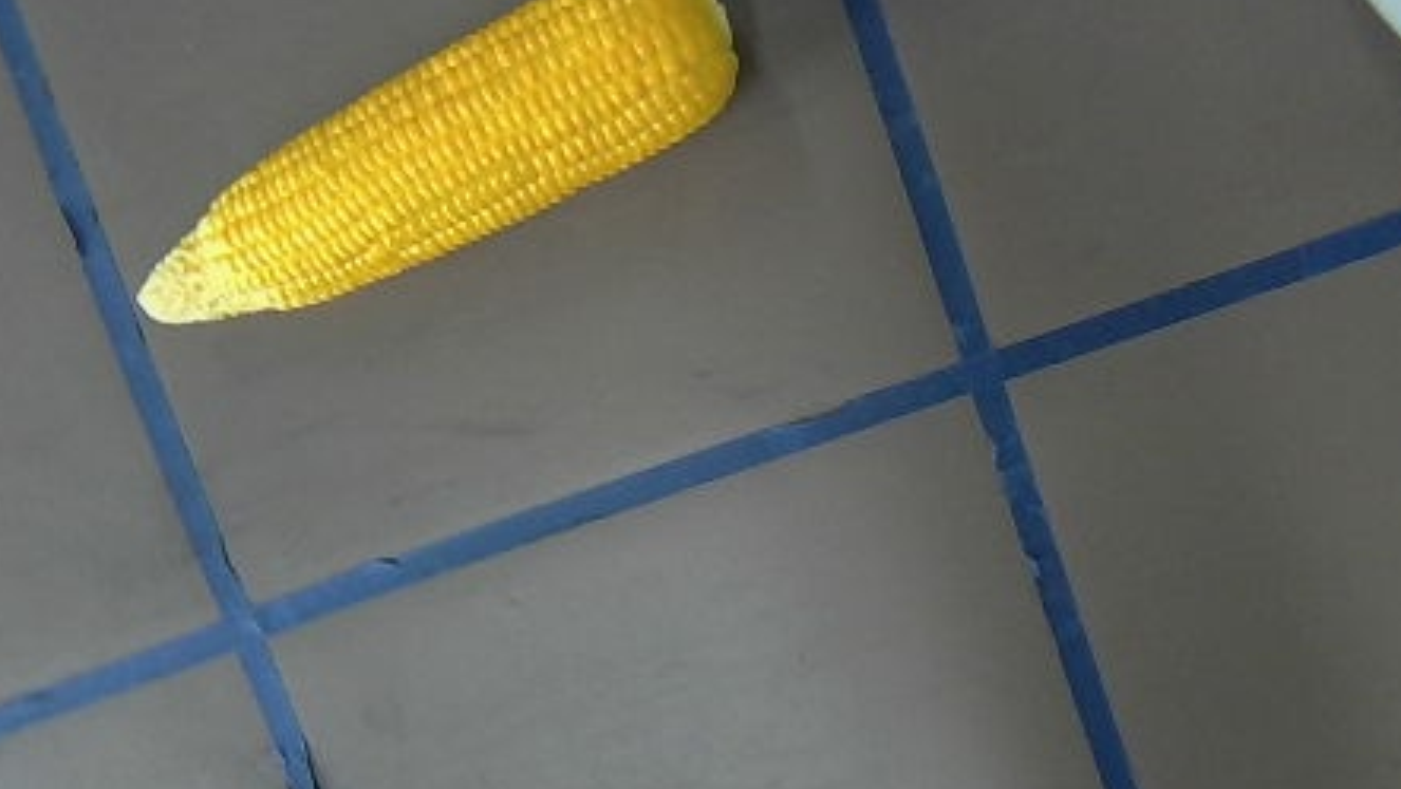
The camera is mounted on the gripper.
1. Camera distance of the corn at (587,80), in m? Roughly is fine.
The depth is 0.38 m.
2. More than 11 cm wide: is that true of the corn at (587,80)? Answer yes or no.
No.
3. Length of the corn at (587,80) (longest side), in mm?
It's 184 mm long.
